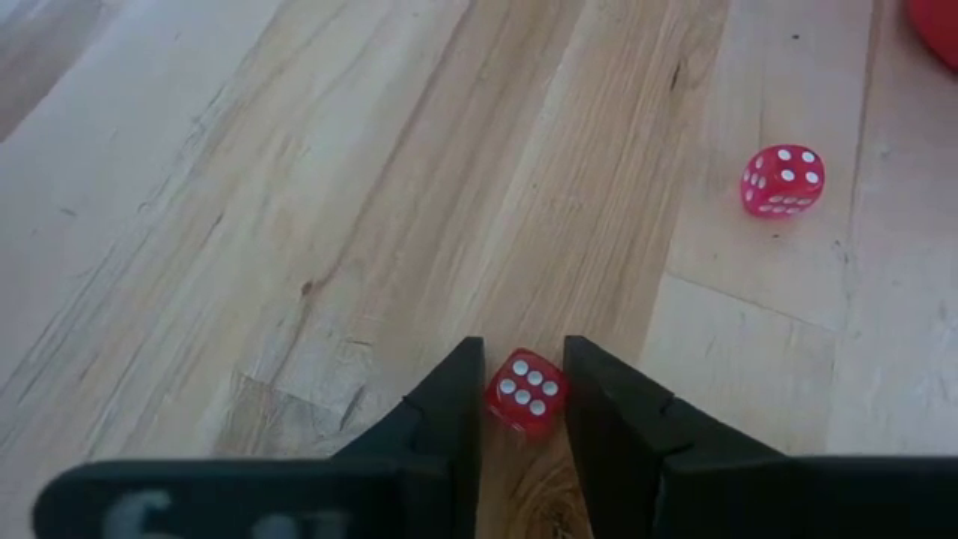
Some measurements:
direction to move the tiny red die at pixel (x=527, y=388) to reach the small die at pixel (x=783, y=178), left or right: right
Vertical direction in the photo, the small die at pixel (x=783, y=178) to the tiny red die at pixel (x=527, y=388): down.
